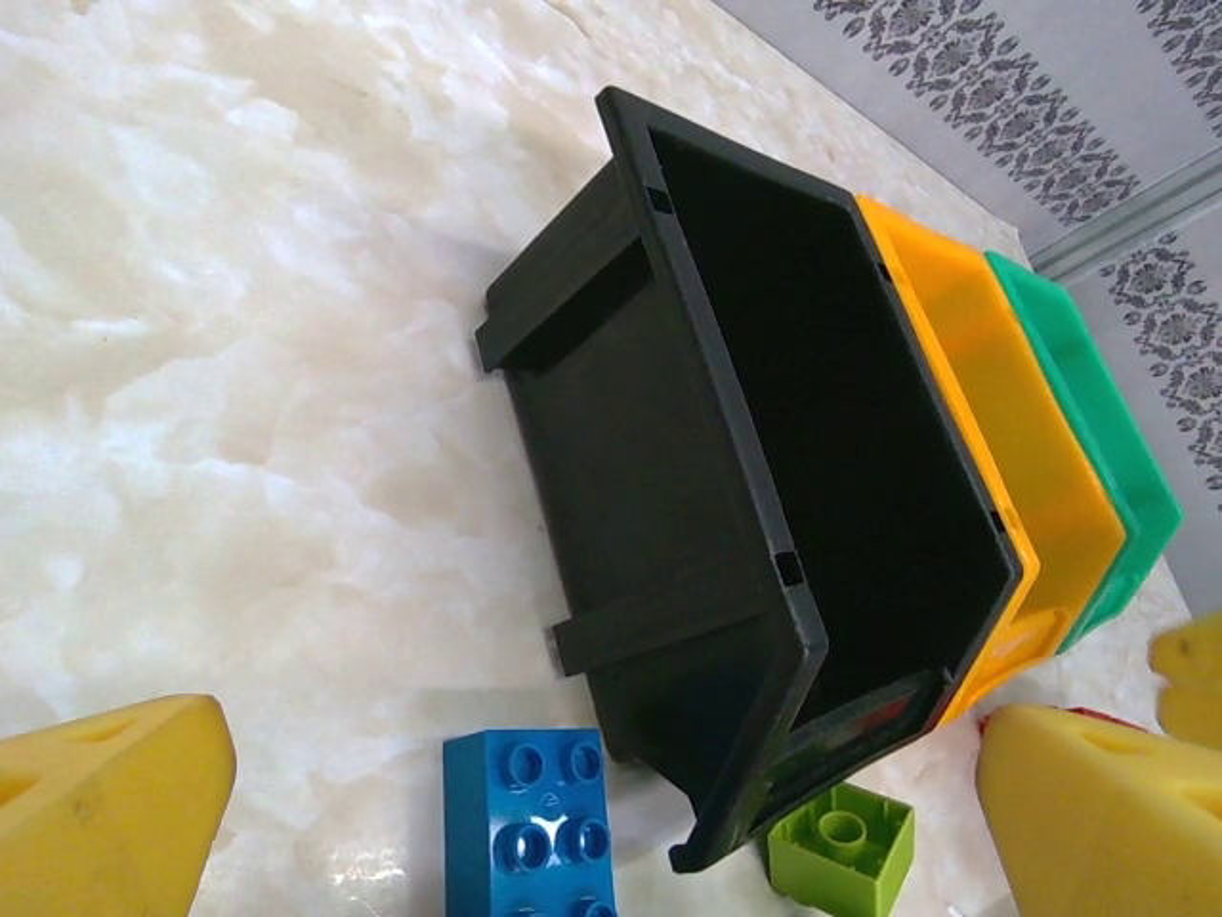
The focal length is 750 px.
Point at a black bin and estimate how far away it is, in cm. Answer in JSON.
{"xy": [787, 558], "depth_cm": 15.0}
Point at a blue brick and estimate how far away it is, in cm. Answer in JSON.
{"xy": [527, 839], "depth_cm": 15.6}
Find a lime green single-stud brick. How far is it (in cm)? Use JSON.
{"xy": [842, 851], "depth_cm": 20.5}
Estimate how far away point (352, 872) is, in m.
0.150
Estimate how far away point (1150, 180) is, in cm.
72.1
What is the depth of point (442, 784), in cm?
16.9
